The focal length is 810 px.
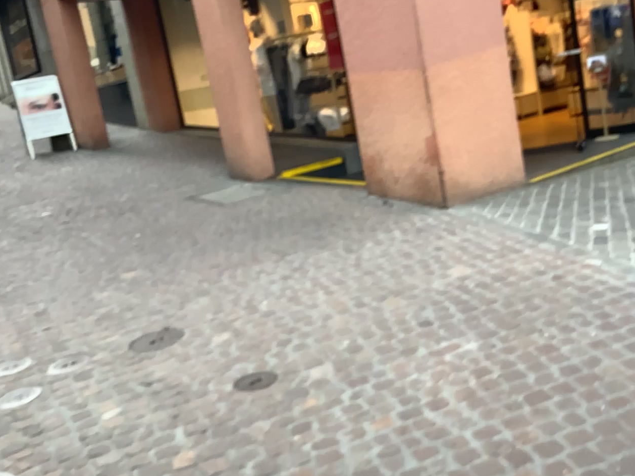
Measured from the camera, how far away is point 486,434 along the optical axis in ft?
9.23

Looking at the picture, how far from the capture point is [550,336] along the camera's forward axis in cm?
347

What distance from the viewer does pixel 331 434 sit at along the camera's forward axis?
304 centimetres

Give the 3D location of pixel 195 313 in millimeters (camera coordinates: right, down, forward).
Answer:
(-685, 422, 4654)

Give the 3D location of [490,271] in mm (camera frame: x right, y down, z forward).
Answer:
(947, 186, 4422)

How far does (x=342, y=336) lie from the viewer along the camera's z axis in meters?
3.94

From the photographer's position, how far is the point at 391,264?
16.0 feet

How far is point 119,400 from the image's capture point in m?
3.72

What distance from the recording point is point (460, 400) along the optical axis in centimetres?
309

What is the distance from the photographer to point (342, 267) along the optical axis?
4.98 m

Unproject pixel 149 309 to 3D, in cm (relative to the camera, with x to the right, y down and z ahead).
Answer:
(-98, 42, 487)

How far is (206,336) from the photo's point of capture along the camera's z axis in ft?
14.1
